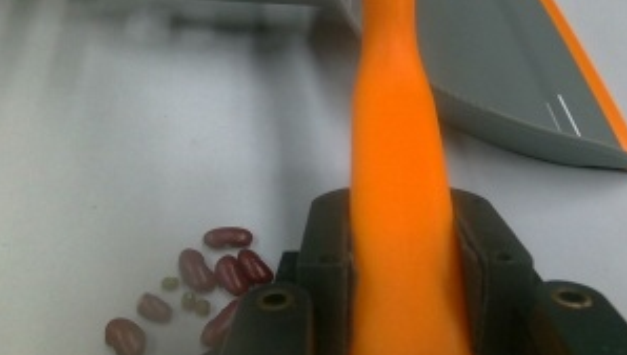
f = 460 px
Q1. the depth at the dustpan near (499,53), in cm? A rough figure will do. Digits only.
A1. 24

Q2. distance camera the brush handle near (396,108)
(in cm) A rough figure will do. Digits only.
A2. 9

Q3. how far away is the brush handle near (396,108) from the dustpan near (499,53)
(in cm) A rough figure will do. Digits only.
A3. 18

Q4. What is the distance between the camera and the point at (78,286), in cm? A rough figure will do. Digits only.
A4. 15

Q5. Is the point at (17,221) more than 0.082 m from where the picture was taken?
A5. Yes

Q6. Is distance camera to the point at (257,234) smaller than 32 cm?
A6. Yes

